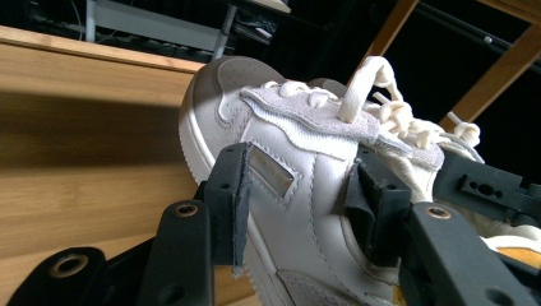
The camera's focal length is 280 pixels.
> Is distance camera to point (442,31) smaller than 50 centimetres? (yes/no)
no
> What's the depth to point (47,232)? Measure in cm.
12.7 centimetres
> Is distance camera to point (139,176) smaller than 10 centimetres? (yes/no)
no
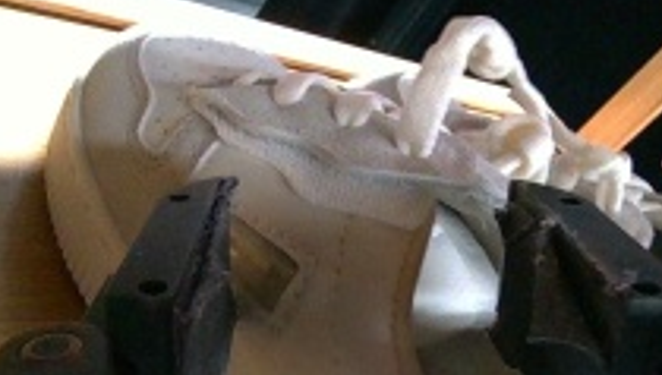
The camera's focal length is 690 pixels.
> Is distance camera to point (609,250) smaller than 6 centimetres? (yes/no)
no
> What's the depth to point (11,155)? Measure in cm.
15.4 centimetres
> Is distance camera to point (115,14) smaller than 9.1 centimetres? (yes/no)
no
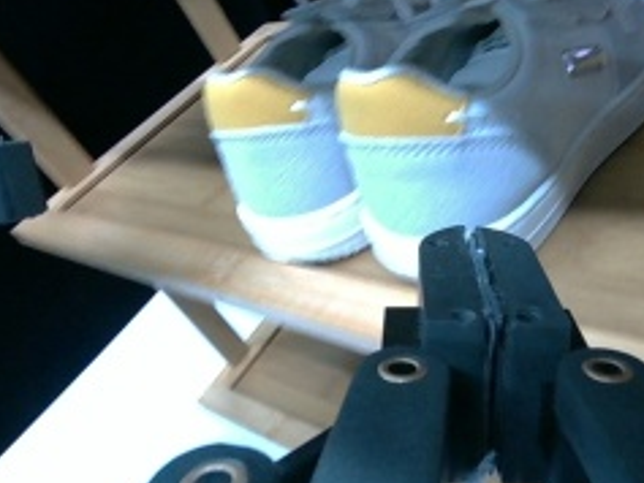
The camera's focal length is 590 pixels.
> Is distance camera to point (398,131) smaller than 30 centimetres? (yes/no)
yes
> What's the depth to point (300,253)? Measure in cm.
21.2 centimetres
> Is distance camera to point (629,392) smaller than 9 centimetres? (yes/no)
yes
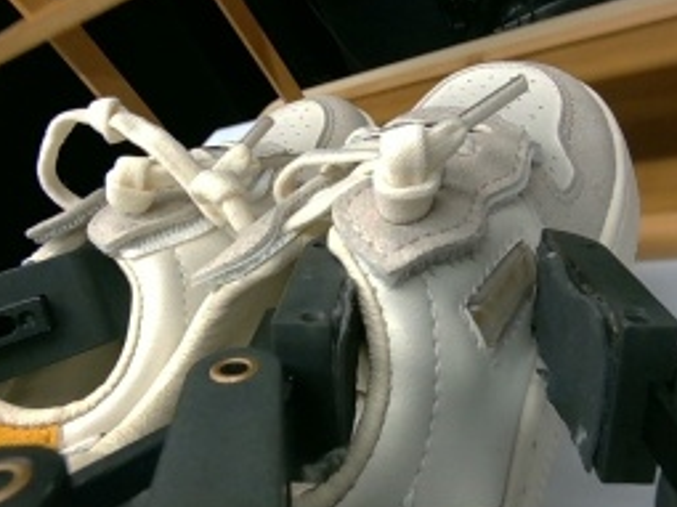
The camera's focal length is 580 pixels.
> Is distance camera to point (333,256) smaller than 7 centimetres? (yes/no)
no
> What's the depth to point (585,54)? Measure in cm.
37.6 centimetres
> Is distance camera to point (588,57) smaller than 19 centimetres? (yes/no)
no
